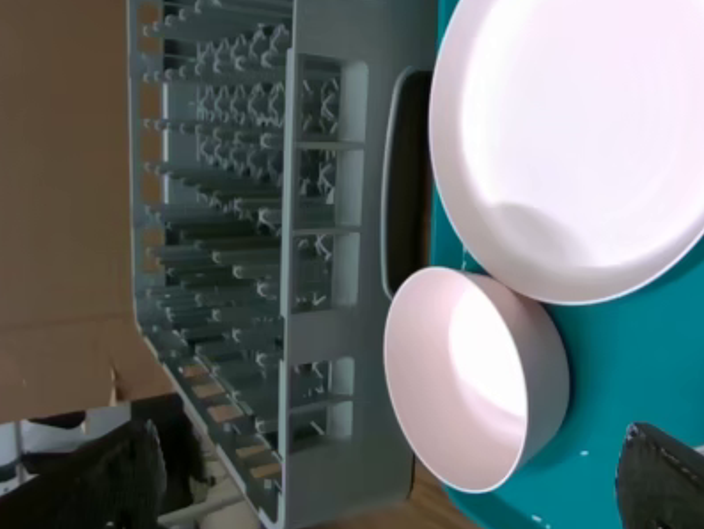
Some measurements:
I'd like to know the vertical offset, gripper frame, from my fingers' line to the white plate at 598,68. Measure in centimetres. 3.2 up
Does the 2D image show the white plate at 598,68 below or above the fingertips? above
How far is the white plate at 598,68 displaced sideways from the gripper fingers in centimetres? 9.9 right
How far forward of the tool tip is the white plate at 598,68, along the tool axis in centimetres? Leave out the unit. 21.1
